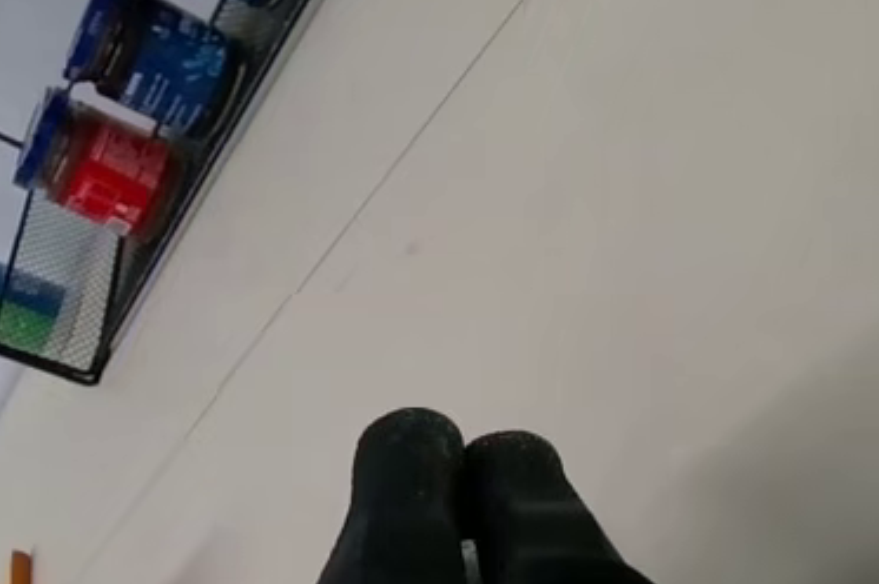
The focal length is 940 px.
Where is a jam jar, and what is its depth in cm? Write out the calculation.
Pixel: (156, 60)
Opposite edges: (80, 21), (227, 97)
Apparent size = √((227 − 80)² + (97 − 21)²) = 165 px
Physical size ≈ 7.7 cm
Distance = focal length × physical size ÷ apparent size = 940 × 7.7 ÷ 165 = 43.9 cm
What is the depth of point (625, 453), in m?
0.147
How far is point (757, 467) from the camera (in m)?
0.124
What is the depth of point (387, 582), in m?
0.067
